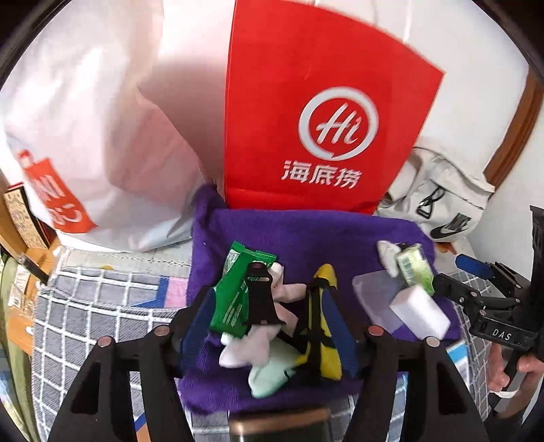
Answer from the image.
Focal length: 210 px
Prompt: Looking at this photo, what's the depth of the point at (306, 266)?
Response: ~25.3 centimetres.

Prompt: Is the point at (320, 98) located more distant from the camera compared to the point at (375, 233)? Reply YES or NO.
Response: NO.

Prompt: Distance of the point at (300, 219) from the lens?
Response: ~26.1 centimetres.

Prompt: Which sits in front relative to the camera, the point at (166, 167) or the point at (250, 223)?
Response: The point at (166, 167).

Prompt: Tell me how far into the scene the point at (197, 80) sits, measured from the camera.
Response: ~20.8 centimetres.

